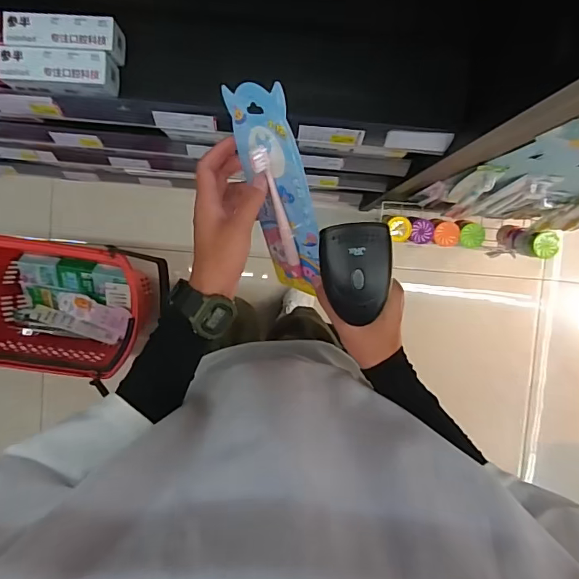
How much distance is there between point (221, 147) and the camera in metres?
0.441

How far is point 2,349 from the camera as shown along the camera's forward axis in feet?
3.890

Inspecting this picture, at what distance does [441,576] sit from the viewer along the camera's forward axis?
0.253 metres

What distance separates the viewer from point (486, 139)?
69.9cm

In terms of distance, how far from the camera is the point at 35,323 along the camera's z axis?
49.33 inches

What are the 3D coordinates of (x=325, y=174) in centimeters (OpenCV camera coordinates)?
(8.3, -26.3, 105.6)

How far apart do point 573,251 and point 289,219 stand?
182.2 cm

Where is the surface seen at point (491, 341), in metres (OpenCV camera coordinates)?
(0.656, 0.169, 1.506)

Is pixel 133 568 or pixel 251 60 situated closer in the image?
pixel 133 568

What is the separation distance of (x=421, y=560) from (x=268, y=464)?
109mm

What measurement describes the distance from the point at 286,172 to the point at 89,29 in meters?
0.427

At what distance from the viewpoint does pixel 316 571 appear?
0.759 ft

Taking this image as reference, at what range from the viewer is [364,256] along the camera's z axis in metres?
0.404

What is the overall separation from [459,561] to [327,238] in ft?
0.841

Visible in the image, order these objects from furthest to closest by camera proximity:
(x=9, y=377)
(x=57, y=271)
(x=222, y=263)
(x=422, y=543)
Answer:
1. (x=9, y=377)
2. (x=57, y=271)
3. (x=222, y=263)
4. (x=422, y=543)

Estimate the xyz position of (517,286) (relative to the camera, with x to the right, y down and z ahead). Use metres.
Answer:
(0.716, -0.009, 1.461)

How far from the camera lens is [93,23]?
624 mm

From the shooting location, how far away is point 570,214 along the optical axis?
945 mm

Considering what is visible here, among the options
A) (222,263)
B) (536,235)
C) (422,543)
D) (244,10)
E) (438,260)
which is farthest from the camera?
(438,260)

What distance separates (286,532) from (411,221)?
3.487ft

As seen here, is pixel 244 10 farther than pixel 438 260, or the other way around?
pixel 438 260

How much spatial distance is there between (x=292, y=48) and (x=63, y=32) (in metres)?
0.339

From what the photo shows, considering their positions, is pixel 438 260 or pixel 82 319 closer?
pixel 82 319
